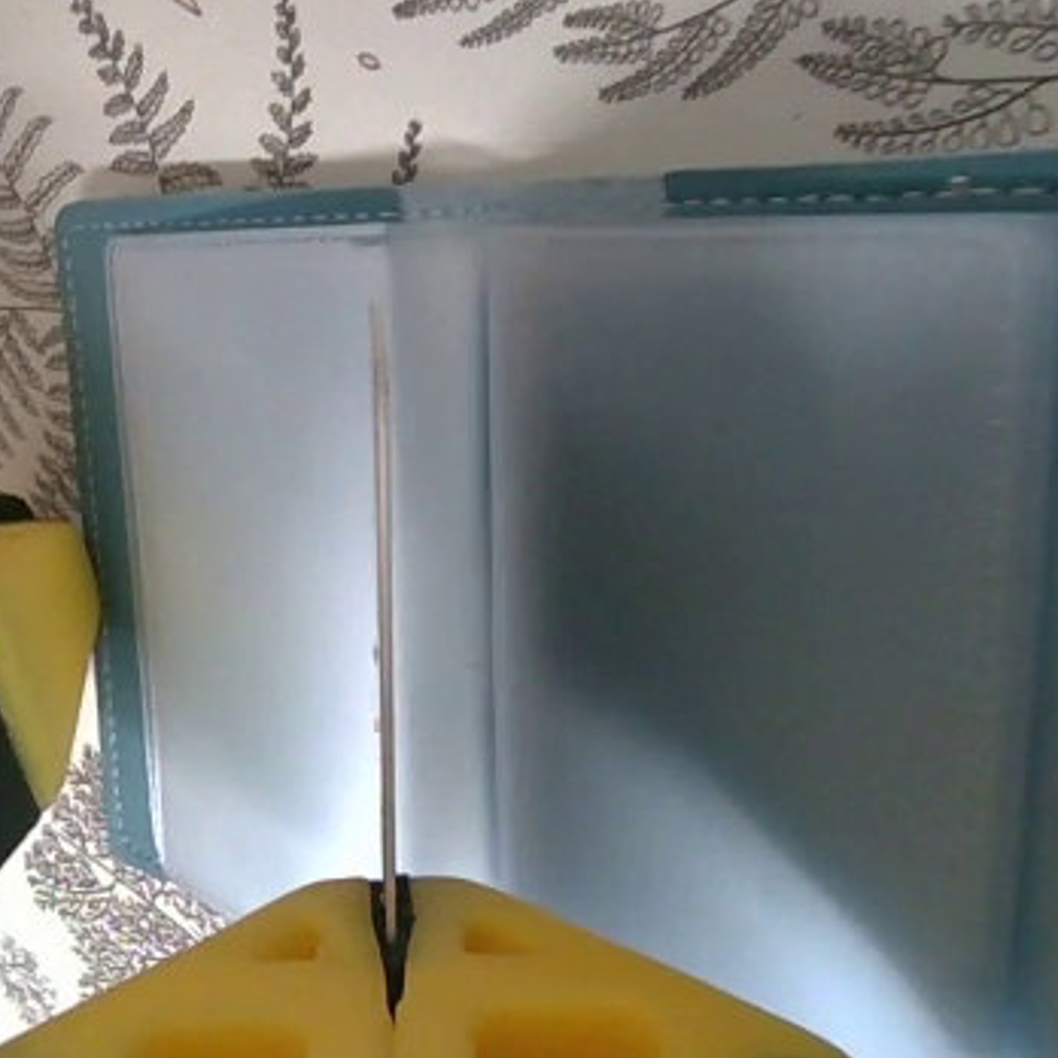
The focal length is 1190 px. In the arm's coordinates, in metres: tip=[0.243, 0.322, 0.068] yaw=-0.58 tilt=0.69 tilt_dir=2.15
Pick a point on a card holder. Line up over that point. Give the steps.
Card holder: pixel (864, 512)
Where the gripper would land: (581, 797)
Error right in the image ≈ 0.026 m
Error up in the image ≈ 0.033 m
Image right, in the arm's axes = (cos(yaw), sin(yaw)) = (cos(-0.58), sin(-0.58)) = (0.836, -0.548)
Image up, in the arm's axes = (-sin(yaw), cos(yaw)) = (0.548, 0.836)
Move = error right * image right + error up * image up = 0.026 * (0.836, -0.548) + 0.033 * (0.548, 0.836) = (0.040, 0.013) m
New position = tip + move = (0.243, 0.322) + (0.040, 0.013) = (0.283, 0.335) m
Distance to move = sqrt(0.040^2 + 0.013^2) = 0.042 m
Lined up before the move (within 0.02 m)? 0.042 >= 0.02, so no
